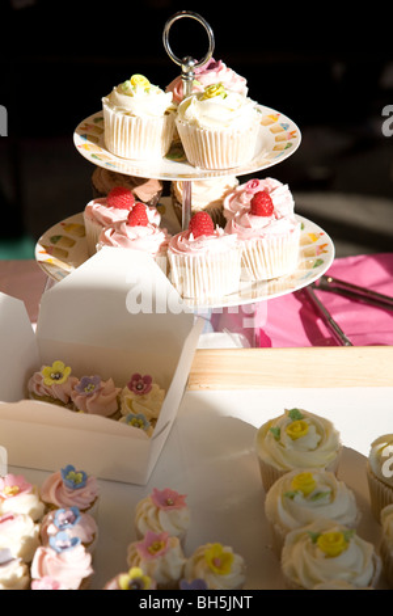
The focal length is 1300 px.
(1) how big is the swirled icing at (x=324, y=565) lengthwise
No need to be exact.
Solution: It measures roughly 8 cm.
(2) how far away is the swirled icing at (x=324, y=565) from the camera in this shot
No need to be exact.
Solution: Estimated at 100 cm.
